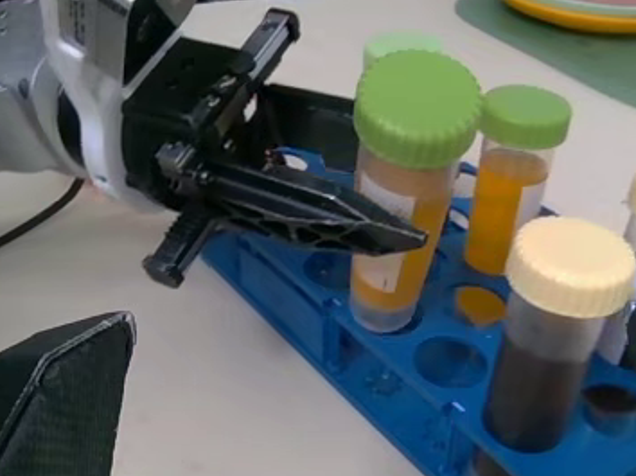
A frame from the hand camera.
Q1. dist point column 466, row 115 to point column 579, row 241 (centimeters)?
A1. 5.1

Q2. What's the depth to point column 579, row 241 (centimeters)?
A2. 20.4

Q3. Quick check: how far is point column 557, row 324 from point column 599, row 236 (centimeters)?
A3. 2.9

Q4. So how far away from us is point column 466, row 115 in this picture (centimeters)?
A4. 22.1

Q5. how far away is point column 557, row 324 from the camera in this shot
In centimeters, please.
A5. 20.0

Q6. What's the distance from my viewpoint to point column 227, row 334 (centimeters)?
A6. 33.3

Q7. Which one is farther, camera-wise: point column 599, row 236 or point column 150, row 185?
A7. point column 150, row 185

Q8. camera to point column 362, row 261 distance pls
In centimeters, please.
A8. 25.7

